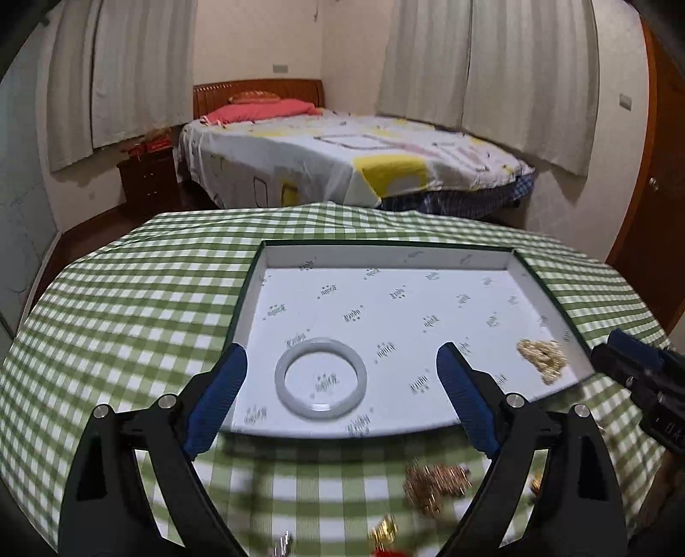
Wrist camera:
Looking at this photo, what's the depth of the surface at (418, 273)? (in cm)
about 30.5 cm
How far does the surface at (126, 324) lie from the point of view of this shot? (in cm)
about 21.0 cm
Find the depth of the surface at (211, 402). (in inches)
about 3.0 in
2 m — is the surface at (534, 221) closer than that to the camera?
yes
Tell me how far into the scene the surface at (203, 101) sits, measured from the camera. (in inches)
about 64.2 in
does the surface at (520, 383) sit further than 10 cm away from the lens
yes
